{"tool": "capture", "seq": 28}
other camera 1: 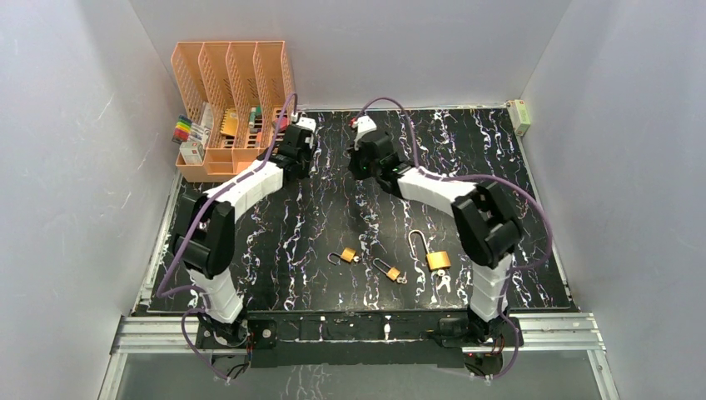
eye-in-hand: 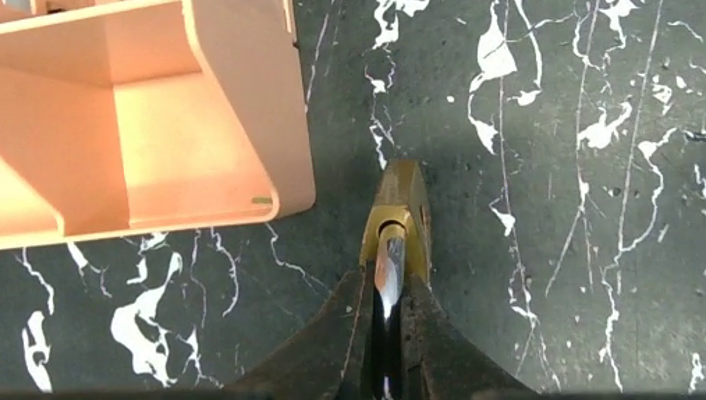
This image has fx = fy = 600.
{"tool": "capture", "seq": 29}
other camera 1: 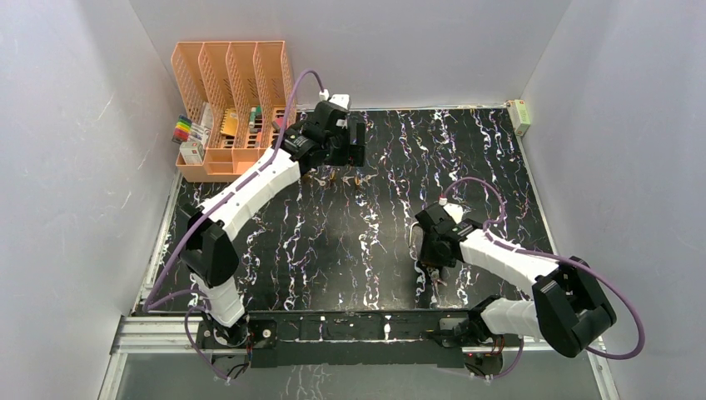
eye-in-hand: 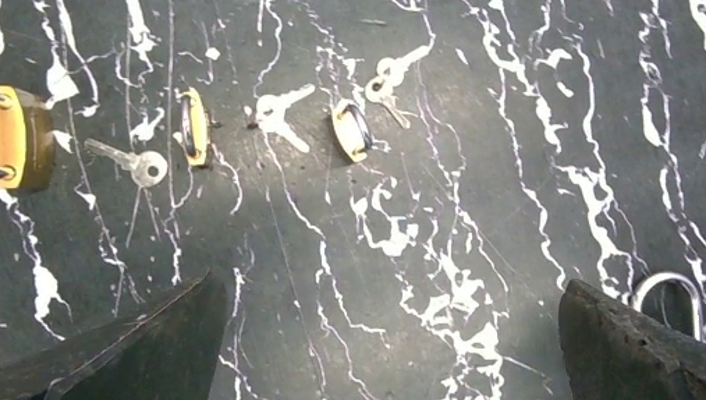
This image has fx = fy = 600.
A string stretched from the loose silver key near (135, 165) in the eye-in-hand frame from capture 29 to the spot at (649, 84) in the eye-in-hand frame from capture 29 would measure 0.315 m.
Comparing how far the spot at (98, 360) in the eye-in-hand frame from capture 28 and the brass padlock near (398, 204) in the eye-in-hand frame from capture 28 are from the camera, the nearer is the brass padlock near (398, 204) in the eye-in-hand frame from capture 28.
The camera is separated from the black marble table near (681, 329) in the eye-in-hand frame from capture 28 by 0.214 m.
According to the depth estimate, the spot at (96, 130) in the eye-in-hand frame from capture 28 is 0.246 m from the camera.
